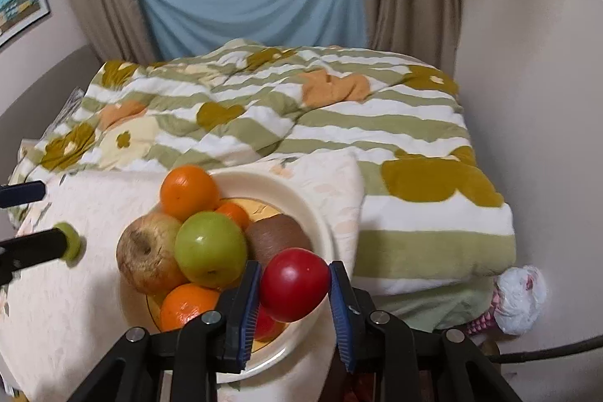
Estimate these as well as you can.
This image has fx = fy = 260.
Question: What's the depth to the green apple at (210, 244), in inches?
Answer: Around 6.2 inches.

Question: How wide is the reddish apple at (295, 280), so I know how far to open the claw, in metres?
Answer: Around 0.028 metres.

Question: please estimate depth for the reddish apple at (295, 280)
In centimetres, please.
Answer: Around 10.2 centimetres.

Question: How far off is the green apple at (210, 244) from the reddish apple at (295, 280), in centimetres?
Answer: Around 7.7 centimetres.

